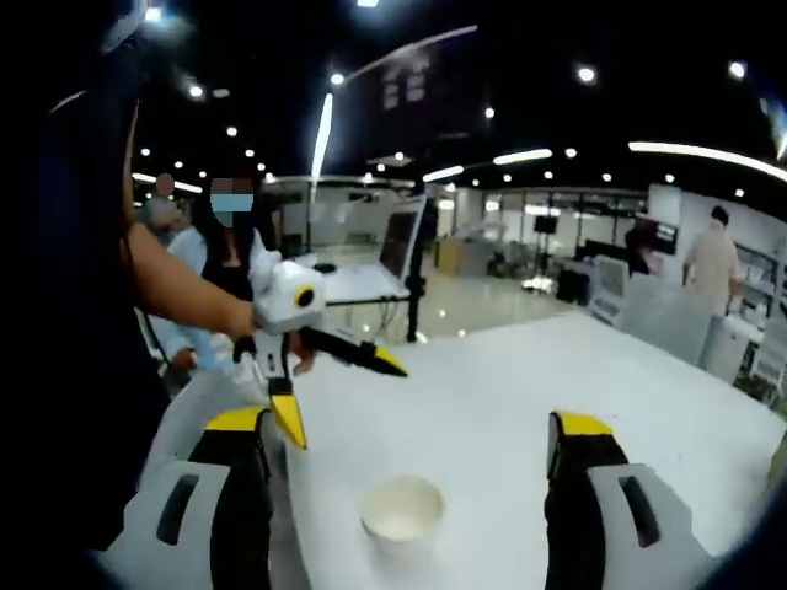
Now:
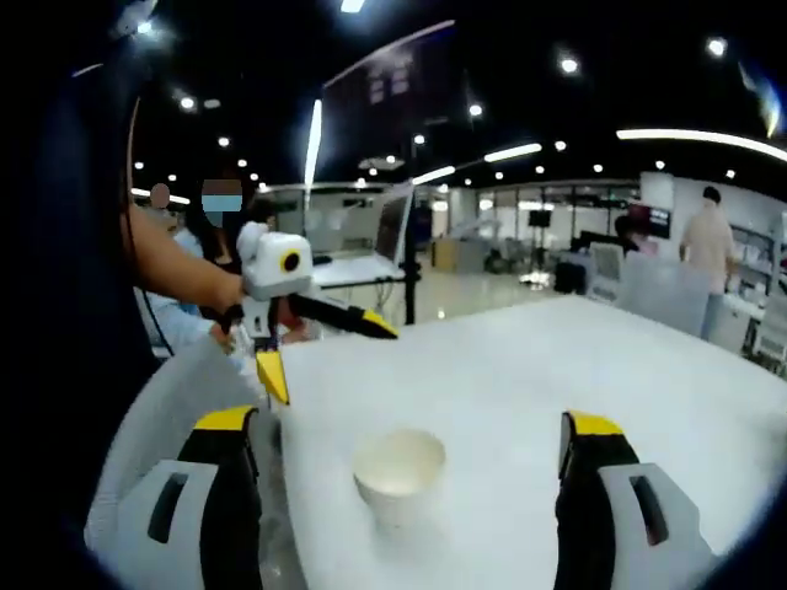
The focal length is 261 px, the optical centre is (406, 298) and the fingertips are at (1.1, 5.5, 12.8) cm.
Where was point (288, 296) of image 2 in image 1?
[300, 329]
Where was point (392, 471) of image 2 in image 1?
[396, 516]
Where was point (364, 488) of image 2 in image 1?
[370, 531]
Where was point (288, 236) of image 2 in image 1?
[302, 268]
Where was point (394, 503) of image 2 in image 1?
[397, 545]
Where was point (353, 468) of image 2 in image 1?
[361, 514]
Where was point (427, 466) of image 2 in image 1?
[427, 516]
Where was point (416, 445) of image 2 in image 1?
[416, 495]
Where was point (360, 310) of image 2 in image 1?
[373, 346]
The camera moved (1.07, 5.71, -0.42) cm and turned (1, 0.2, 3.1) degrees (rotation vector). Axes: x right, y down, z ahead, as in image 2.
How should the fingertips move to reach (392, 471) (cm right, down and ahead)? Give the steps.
In image 1: (396, 516)
Lens distortion: too large to triangulate
Depth: about 15.5 cm
Right of the camera: about -1.0 cm
Down from the camera: about 12.2 cm
Offset = (right, down, depth) - fingertips = (-1.0, 12.2, 15.5) - (1.1, 5.5, 12.8) = (-2.1, 6.7, 2.7) cm
Between the fingers? no
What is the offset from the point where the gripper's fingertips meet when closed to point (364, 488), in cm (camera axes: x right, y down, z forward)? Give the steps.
In image 1: (370, 531)
Lens distortion: too large to triangulate
Depth: about 14.2 cm
Right of the camera: about -2.9 cm
Down from the camera: about 13.0 cm
Offset = (right, down, depth) - fingertips = (-2.9, 13.0, 14.2) - (1.1, 5.5, 12.8) = (-4.0, 7.5, 1.4) cm
Between the fingers? no
